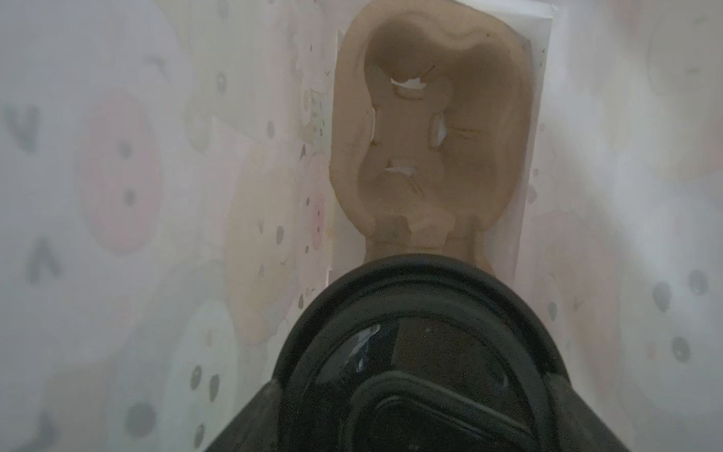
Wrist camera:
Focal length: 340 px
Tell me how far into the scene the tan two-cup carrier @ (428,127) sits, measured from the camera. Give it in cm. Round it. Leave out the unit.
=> 22
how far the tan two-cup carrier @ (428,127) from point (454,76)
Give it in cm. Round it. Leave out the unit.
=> 3
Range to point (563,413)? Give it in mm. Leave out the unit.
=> 80
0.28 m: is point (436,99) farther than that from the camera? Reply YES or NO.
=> NO.
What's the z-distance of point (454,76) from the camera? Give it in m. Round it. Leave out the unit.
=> 0.20
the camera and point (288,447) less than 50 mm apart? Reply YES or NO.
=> NO.
